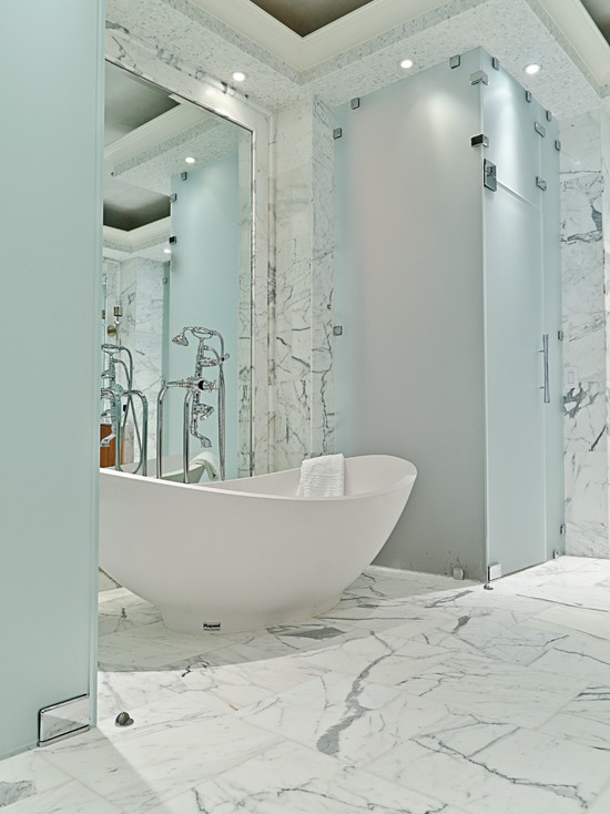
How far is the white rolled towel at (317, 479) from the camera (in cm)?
322.3
